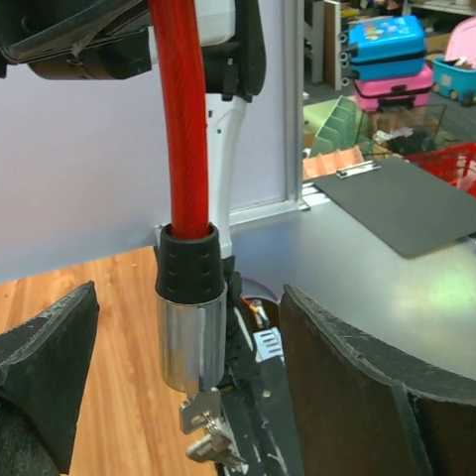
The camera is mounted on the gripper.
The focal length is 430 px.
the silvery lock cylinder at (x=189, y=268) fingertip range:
0.017 m
